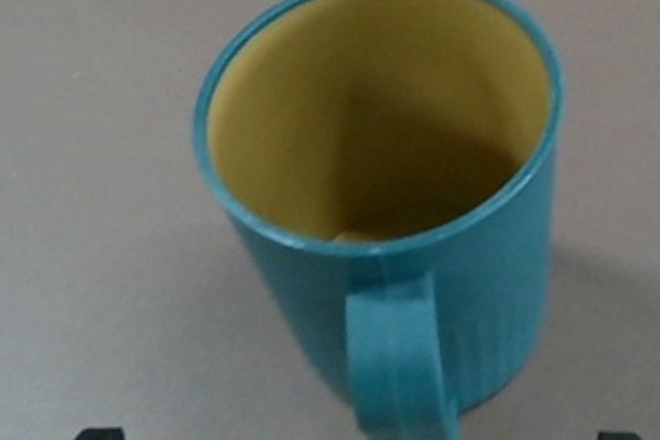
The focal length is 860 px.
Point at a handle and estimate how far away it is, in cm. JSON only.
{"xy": [410, 419], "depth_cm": 16.7}
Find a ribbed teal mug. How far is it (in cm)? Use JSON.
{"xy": [375, 133], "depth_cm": 25.3}
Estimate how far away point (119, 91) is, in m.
0.341
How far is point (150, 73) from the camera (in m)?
0.346
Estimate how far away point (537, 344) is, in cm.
25.2
